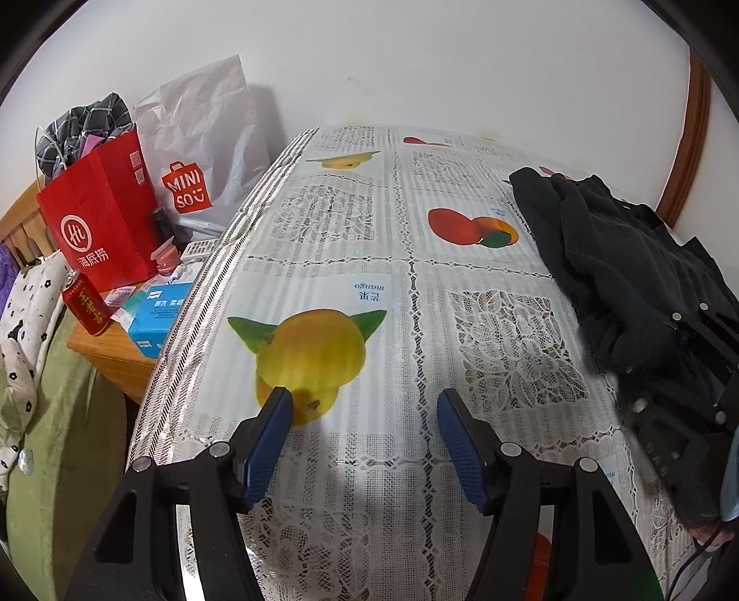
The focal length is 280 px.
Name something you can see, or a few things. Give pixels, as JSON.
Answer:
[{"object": "wooden side cabinet", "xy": [111, 356]}]

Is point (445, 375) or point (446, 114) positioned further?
point (446, 114)

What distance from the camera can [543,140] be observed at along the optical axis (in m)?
0.401

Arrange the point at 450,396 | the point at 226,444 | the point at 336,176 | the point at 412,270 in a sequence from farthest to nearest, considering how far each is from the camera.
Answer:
1. the point at 336,176
2. the point at 412,270
3. the point at 450,396
4. the point at 226,444

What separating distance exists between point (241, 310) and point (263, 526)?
113 mm

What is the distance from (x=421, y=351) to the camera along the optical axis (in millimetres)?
139

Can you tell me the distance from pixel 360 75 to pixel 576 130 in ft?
1.450

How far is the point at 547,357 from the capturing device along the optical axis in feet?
0.455

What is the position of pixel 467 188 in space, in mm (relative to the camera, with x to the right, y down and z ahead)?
(106, -141, 267)

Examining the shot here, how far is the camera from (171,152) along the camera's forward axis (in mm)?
310

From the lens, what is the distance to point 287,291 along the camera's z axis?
0.528 ft

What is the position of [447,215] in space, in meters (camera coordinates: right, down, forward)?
(0.068, -0.089, 0.224)

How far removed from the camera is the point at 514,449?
2.80 inches

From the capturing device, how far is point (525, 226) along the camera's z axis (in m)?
0.228

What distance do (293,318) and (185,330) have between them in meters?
0.067

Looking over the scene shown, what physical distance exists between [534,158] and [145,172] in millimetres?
699

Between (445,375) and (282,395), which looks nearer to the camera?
(282,395)

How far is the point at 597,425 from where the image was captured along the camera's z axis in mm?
110
